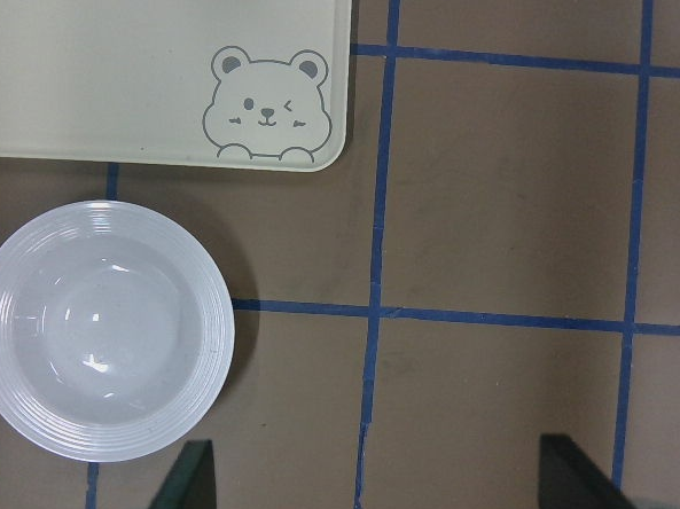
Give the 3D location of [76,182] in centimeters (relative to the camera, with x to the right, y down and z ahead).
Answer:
(-23.8, -6.5, 47.8)

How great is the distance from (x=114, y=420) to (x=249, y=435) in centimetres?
11.8

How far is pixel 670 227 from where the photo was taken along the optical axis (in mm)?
492

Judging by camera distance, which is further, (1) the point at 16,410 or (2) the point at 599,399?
(2) the point at 599,399

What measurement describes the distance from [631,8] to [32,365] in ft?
2.065

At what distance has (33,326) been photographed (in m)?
0.463

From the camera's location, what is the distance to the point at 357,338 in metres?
0.486

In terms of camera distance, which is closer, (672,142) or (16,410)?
(16,410)

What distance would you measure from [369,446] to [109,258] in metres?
0.288

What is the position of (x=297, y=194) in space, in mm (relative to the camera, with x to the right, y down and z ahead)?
(-39, -55, 482)

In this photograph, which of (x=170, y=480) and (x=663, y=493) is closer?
(x=170, y=480)

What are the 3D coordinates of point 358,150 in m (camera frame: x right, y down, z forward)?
(0.017, -0.095, 0.483)

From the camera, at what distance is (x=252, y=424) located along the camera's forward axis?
484 mm

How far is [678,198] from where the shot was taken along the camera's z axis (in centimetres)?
49.2

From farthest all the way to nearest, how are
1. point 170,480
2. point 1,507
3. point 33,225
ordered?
1. point 1,507
2. point 33,225
3. point 170,480

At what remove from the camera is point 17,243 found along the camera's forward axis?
0.447m

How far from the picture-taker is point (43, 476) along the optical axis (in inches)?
18.93

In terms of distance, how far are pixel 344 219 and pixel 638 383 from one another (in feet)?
1.027

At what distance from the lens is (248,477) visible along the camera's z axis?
0.485 metres

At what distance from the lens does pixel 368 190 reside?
48.4 centimetres

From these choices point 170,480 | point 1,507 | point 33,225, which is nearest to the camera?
point 170,480

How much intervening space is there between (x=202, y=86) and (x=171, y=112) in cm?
3.7

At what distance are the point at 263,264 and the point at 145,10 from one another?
0.251 m
